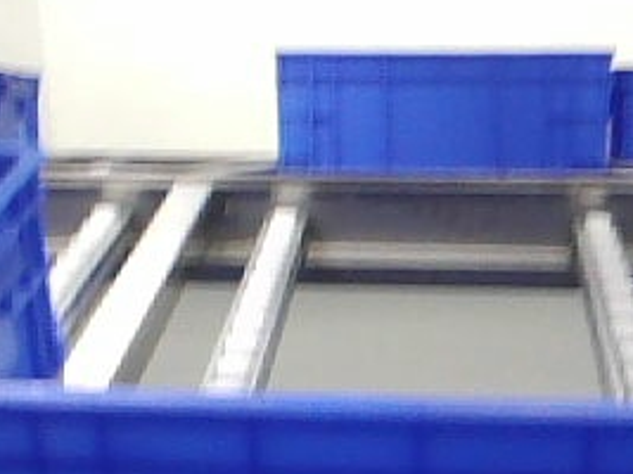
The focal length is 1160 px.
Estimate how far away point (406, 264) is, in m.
1.09
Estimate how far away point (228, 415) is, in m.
0.47
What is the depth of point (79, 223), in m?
1.12
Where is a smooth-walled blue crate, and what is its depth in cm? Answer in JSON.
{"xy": [451, 114], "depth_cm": 139.3}
